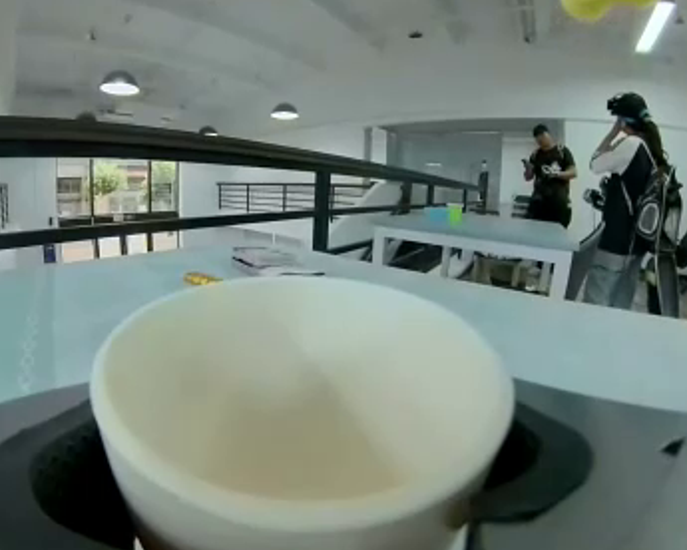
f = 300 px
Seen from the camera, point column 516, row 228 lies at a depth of 1.33m.
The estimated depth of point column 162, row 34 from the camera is 3.13m.
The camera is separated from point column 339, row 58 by 4.78m.
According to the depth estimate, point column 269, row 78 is 5.28m from the camera.
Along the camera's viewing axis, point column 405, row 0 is 3.08m out.
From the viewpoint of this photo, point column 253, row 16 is 3.23m away.
